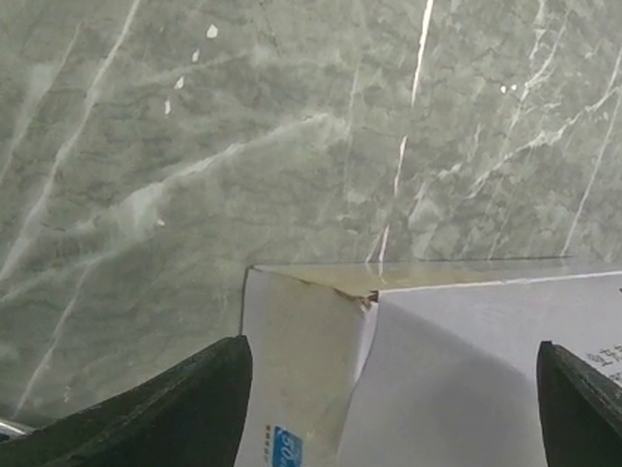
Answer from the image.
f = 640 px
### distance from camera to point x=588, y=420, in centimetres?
9.6 centimetres.

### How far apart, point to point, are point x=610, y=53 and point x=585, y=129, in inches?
2.3 inches.

